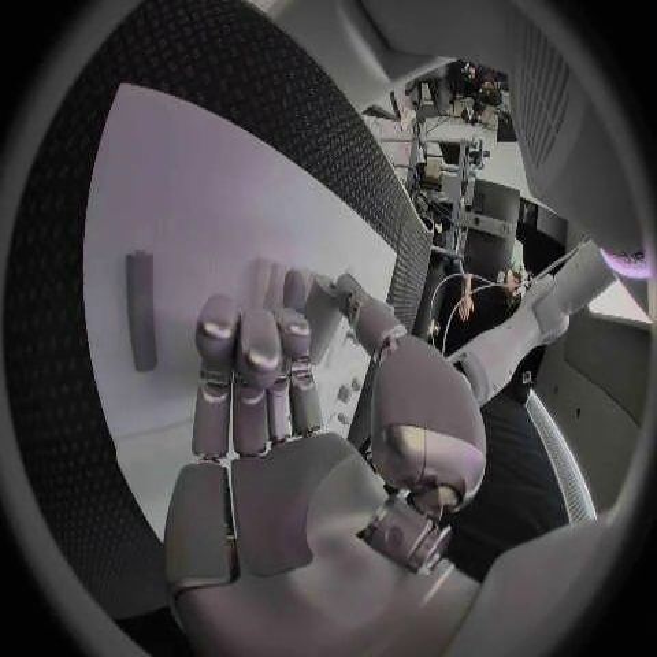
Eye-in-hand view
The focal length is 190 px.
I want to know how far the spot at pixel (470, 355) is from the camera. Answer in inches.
12.5 inches
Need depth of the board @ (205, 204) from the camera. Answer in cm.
8.9 centimeters
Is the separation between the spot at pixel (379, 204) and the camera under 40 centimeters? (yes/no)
yes
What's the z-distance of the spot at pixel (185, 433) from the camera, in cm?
11.2 centimeters
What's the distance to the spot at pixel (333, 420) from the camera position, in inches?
12.4 inches
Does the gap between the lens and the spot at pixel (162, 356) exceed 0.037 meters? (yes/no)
yes
